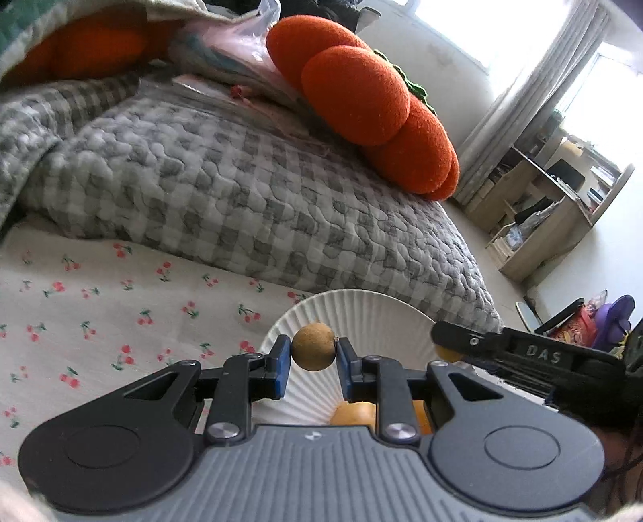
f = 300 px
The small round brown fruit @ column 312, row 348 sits 5.5 in from the camera.
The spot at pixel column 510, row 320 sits 51.9 in from the camera.
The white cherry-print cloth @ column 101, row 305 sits 6.8 in from the camera.
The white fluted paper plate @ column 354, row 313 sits 9.2 in from the camera.
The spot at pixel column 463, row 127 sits 74.9 in from the camera.
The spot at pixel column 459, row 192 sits 81.2 in from the camera.
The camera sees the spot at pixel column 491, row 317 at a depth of 13.9 in.
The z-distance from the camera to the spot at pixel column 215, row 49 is 12.6 in.
